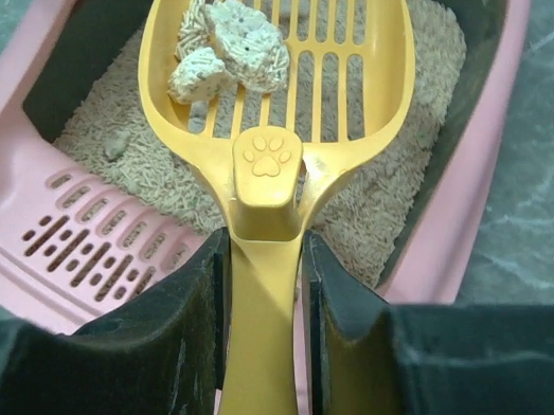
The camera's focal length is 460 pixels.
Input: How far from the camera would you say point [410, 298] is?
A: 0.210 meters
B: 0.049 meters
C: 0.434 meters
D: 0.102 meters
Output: A
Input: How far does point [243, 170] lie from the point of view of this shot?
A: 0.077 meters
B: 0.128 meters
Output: B
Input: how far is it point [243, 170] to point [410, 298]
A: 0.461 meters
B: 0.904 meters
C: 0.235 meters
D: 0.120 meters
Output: D
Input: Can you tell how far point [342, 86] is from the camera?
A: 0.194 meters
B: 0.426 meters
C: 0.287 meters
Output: A
